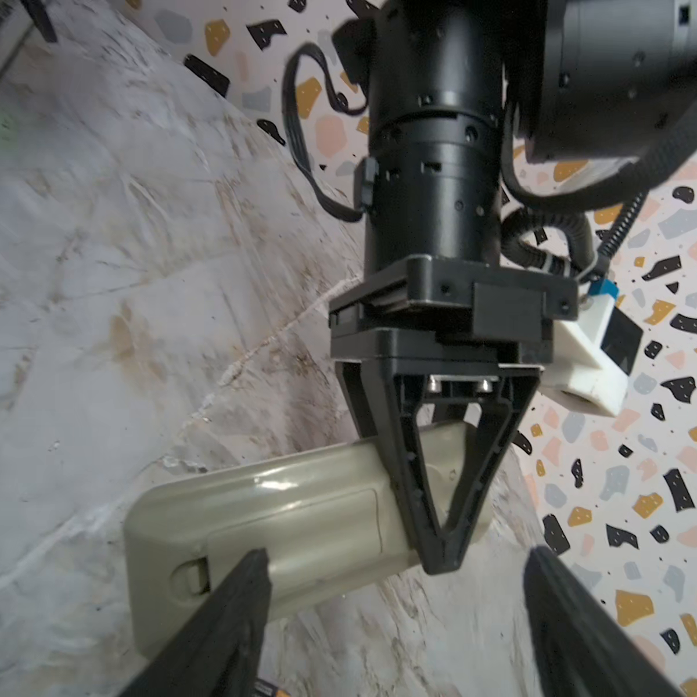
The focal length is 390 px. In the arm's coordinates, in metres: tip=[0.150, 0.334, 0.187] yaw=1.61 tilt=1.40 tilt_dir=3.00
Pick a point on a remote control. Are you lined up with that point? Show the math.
Remote control: at (285, 518)
Spot straight below the gripper: (99, 685)
Error right in the picture ≈ -0.006 m (measured in the arm's xy plane; from this camera angle, the point appears right of the landing spot)
Error up in the picture ≈ 0.024 m
Picture right, in the arm's axes = (cos(yaw), sin(yaw)) = (cos(1.61), sin(1.61)) = (-0.039, 0.999)
Picture up, in the arm's axes = (-sin(yaw), cos(yaw)) = (-0.999, -0.039)
Move = error right × picture right + error up × picture up = -0.006 × (-0.039, 0.999) + 0.024 × (-0.999, -0.039) = (-0.024, -0.007) m
New position = tip + move = (0.150, 0.334) + (-0.024, -0.007) = (0.126, 0.327) m
Distance to move = √((-0.024)² + (-0.007)²) = 0.025 m
Lined up (within 0.02 m)? 0.025 ≥ 0.02, so no
